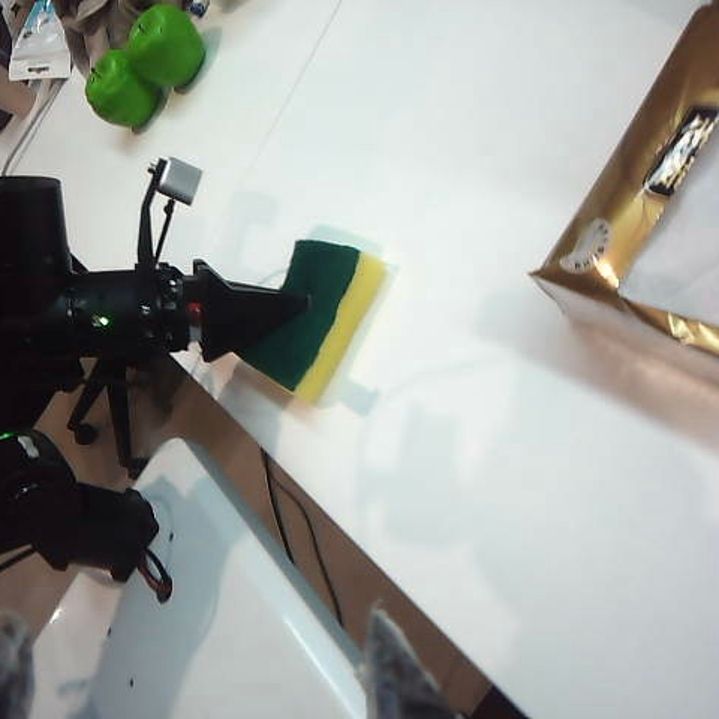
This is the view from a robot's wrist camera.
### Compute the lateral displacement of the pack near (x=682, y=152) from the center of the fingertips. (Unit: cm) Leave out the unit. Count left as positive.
-16.4

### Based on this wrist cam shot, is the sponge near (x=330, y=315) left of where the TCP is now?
no

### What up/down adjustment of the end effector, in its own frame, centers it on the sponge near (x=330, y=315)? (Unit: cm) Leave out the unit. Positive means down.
13.4

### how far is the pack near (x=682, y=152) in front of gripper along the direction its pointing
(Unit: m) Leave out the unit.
0.207

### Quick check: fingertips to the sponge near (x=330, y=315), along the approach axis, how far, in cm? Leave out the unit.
34.4

